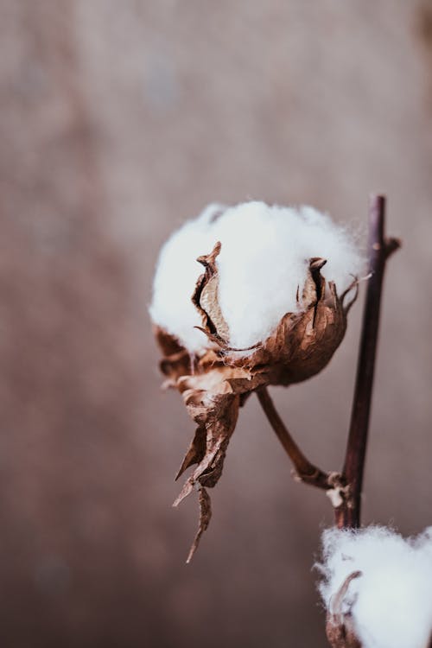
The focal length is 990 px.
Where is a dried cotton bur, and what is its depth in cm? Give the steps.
Position in the image: (246, 316)
Opposite edges: (189, 557), (293, 210)
Apparent size = √((293 − 189)² + (557 − 210)²) = 362 px
Real size ≈ 10.0 cm
Distance from the camera = focal length × real size / apparent size = 990 × 10.0 / 362 = 27.3 cm
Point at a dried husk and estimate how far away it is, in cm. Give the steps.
Position in the image: (245, 367)
Opposite edges: (175, 505), (323, 261)
Apparent size = √((323 − 175)² + (505 − 261)²) = 285 px
Real size ≈ 7.8 cm
Distance from the camera = focal length × real size / apparent size = 990 × 7.8 / 285 = 27.1 cm
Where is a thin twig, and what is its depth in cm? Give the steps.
Position in the image: (366, 366)
Opposite edges: (348, 524), (382, 198)
Apparent size = √((382 − 348)² + (524 − 198)²) = 328 px
Real size ≈ 9.8 cm
Distance from the camera = focal length × real size / apparent size = 990 × 9.8 / 328 = 29.6 cm
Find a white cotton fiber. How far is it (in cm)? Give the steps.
Position in the image: (249, 267)
Opposite edges: (152, 301), (347, 234)
Apparent size = √((347 − 152)² + (301 − 234)²) = 206 px
Real size ≈ 5.8 cm
Distance from the camera = focal length × real size / apparent size = 990 × 5.8 / 206 = 27.9 cm
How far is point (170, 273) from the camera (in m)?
0.294
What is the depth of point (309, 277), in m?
0.269
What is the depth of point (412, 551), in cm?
26.5
